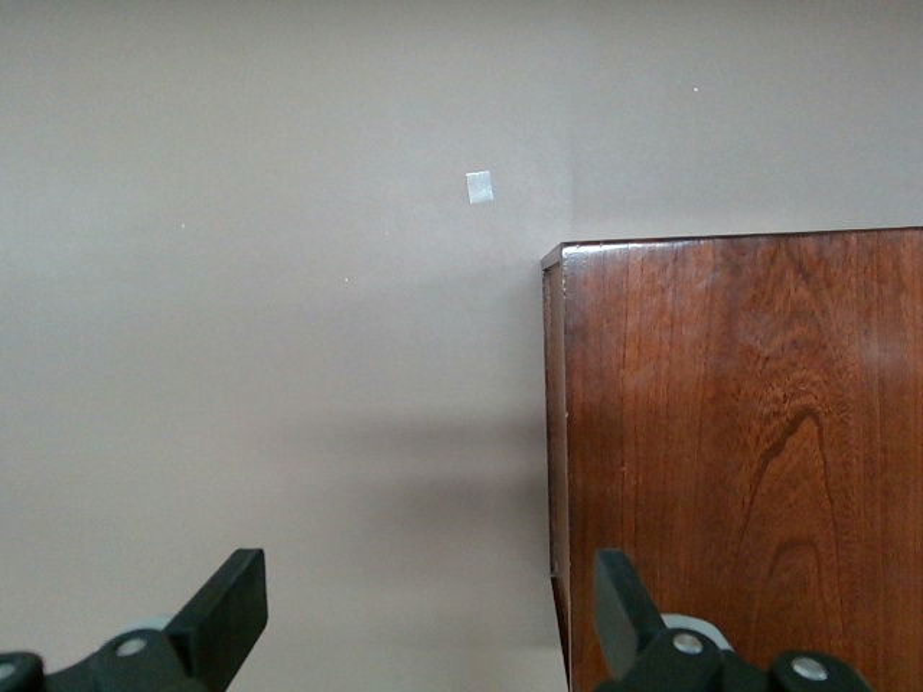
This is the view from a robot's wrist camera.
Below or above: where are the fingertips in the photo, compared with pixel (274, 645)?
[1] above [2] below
1
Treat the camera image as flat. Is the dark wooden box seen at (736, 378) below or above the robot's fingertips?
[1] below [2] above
2
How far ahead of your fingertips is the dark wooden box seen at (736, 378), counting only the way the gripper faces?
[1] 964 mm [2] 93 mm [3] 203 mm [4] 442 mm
3
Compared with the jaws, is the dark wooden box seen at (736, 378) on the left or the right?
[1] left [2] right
2
